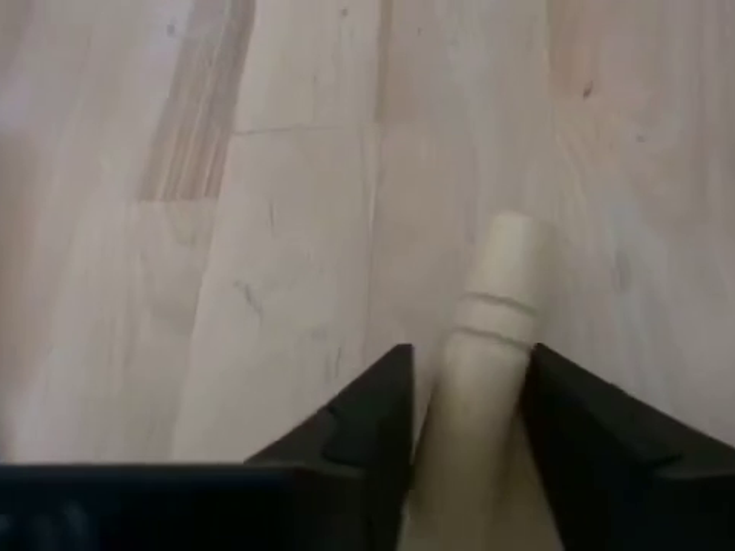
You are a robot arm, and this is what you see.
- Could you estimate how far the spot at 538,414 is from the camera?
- 9.0 cm
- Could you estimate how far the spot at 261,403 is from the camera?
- 12.3 cm
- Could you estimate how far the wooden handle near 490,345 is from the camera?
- 9.6 cm
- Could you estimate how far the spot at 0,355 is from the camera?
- 14.8 cm
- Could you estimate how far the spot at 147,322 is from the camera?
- 14.0 cm
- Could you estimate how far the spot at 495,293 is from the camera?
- 10.0 cm
